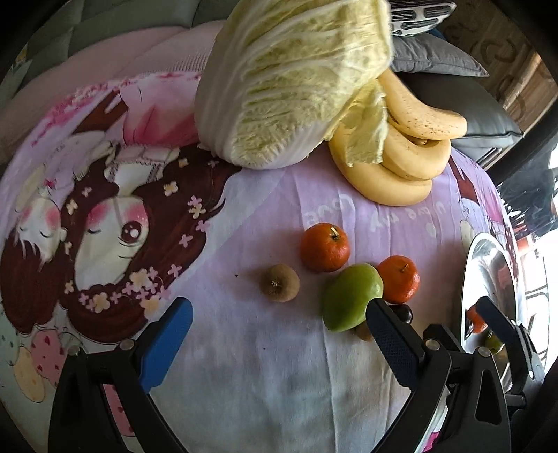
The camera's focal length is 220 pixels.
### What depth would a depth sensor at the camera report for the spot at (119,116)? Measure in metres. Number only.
0.181

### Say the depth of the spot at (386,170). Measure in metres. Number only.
0.180

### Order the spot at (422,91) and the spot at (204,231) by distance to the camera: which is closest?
spot at (204,231)

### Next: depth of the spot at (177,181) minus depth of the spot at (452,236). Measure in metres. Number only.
-0.044

